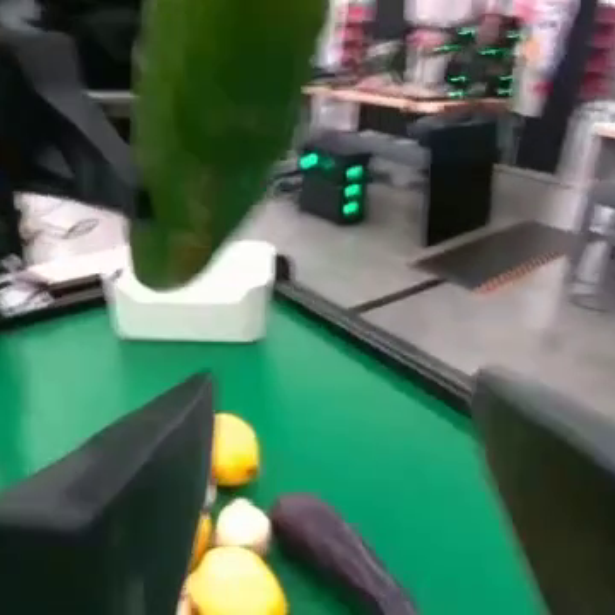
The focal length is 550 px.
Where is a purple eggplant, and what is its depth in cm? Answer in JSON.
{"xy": [318, 538], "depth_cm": 39.7}
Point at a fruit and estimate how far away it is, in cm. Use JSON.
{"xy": [234, 455], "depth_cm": 47.8}
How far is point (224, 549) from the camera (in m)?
0.37
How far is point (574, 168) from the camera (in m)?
3.62
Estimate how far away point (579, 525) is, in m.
0.07
